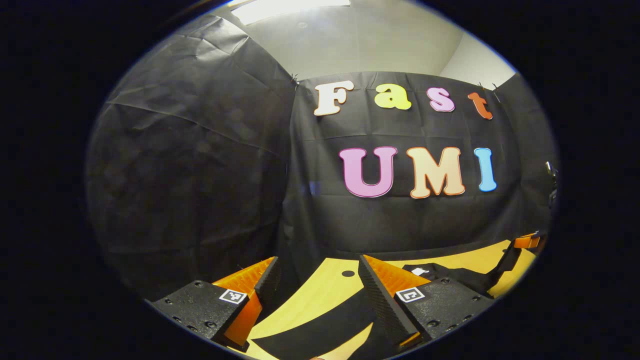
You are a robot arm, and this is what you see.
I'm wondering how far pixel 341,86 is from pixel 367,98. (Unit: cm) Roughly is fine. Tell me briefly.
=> My estimate is 24 cm.
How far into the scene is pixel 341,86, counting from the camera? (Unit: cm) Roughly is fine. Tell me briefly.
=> Its depth is about 92 cm.
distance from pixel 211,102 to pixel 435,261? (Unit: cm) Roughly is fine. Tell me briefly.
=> About 111 cm apart.
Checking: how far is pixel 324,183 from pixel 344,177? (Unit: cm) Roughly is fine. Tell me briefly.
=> roughly 12 cm
